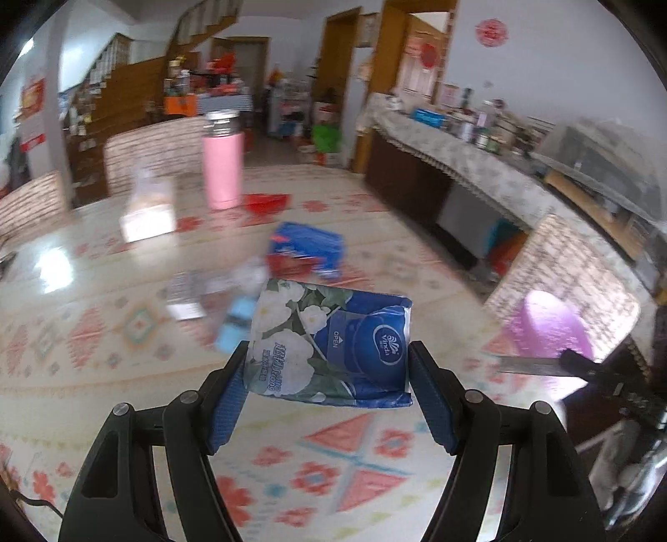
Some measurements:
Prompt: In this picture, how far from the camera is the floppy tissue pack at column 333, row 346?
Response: approximately 104 mm

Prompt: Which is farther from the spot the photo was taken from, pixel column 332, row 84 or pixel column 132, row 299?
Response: pixel column 332, row 84

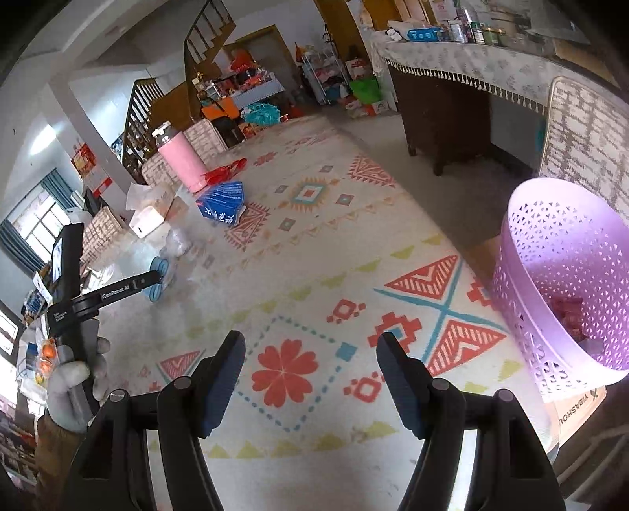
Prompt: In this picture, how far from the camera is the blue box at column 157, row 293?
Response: approximately 294 mm

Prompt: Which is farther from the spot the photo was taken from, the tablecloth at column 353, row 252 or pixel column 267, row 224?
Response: pixel column 267, row 224

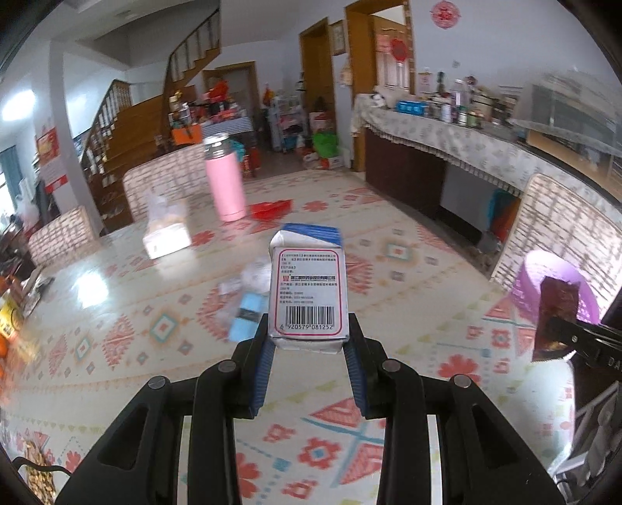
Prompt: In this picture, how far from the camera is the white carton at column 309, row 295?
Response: approximately 103 mm

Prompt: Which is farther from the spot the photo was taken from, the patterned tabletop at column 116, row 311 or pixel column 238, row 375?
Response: the patterned tabletop at column 116, row 311

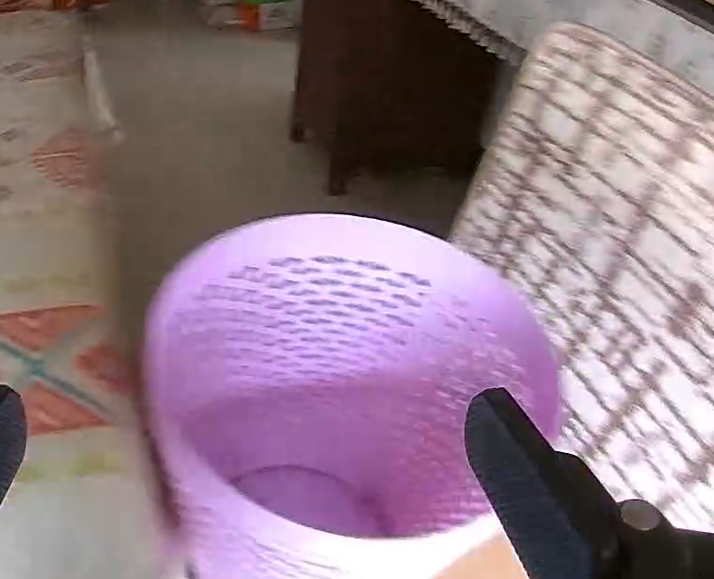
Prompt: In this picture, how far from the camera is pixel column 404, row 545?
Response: approximately 201 mm

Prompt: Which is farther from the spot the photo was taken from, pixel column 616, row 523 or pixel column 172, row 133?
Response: pixel column 172, row 133

